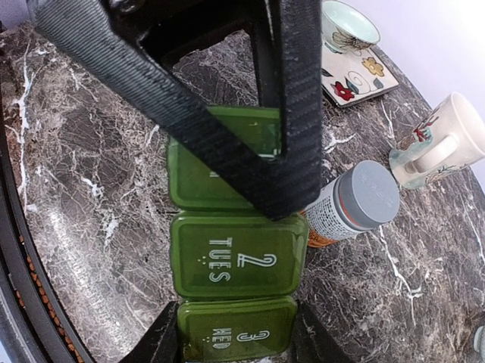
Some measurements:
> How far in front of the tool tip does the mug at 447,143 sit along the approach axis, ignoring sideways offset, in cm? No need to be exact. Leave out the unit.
14
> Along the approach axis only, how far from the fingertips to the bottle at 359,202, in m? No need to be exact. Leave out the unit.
0.08
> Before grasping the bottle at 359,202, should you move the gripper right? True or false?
true
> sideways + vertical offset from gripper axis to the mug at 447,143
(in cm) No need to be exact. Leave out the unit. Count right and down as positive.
22, -3
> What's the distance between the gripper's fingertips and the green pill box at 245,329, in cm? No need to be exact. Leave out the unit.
2
